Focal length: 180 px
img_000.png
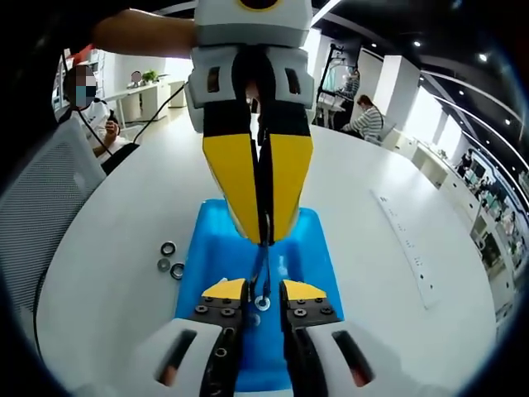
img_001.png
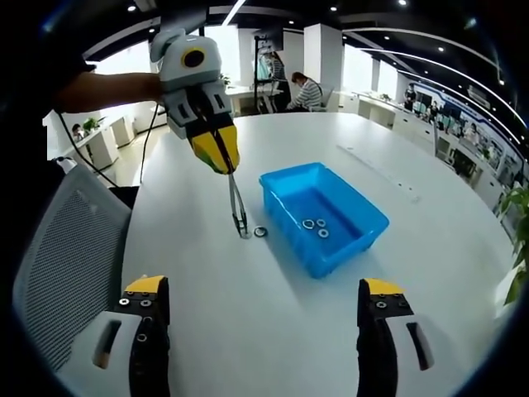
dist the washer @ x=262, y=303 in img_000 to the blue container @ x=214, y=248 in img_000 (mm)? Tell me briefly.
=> 81 mm or so.
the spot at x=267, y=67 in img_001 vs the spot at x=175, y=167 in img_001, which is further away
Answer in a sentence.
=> The spot at x=267, y=67 in img_001 is further away.
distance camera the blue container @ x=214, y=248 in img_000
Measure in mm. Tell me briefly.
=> Depth: 187 mm.
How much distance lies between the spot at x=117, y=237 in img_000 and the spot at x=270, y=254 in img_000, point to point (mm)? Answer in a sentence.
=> That's roughly 202 mm.
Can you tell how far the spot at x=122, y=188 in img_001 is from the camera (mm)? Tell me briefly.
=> Estimated at 671 mm.
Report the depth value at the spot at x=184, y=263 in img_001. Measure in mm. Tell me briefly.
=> Somewhere near 206 mm.
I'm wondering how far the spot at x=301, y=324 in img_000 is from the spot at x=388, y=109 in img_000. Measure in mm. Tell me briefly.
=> About 4322 mm.
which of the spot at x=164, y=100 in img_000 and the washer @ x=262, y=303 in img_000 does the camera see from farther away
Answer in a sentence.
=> The more distant is the spot at x=164, y=100 in img_000.
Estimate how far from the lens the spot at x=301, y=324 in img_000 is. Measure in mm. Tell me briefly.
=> Estimated at 64 mm.
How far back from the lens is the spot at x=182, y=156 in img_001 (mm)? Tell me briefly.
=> Around 453 mm.
